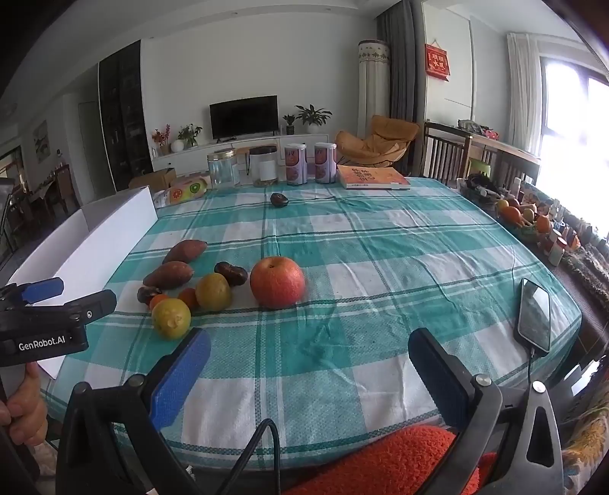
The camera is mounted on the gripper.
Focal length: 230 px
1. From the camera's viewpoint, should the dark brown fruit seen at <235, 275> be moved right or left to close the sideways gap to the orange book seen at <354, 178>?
Right
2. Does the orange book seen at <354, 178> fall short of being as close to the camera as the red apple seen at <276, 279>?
Yes
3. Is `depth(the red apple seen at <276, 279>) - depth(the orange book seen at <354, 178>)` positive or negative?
Negative
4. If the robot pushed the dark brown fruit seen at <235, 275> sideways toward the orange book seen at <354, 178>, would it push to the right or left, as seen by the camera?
Right
